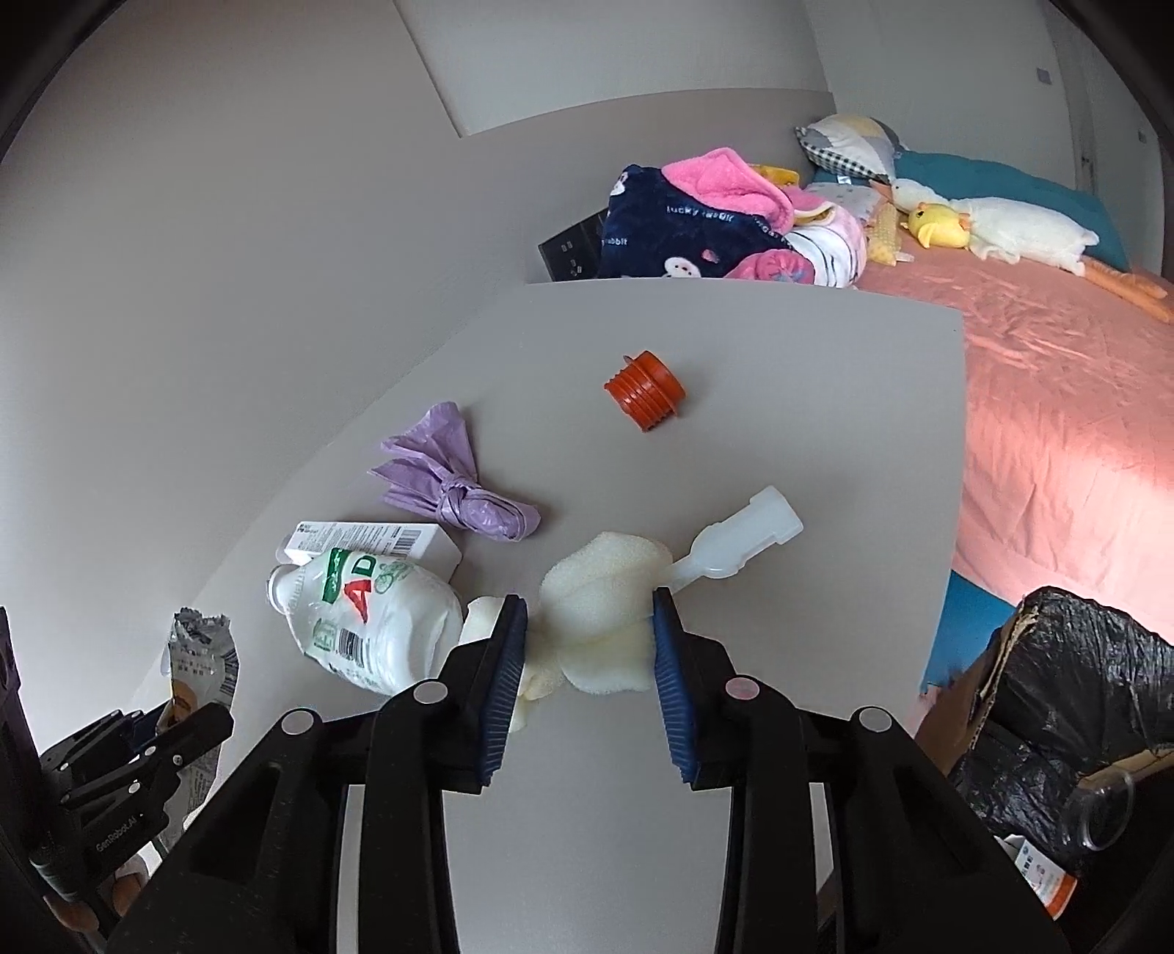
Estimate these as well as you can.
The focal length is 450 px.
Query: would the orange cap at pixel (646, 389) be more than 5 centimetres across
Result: no
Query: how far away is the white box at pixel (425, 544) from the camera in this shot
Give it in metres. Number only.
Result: 0.213
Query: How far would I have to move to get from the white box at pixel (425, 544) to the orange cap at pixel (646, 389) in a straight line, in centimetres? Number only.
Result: 14.0
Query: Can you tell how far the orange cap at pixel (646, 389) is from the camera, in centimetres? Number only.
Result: 23.7
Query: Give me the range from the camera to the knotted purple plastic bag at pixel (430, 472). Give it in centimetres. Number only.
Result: 27.8
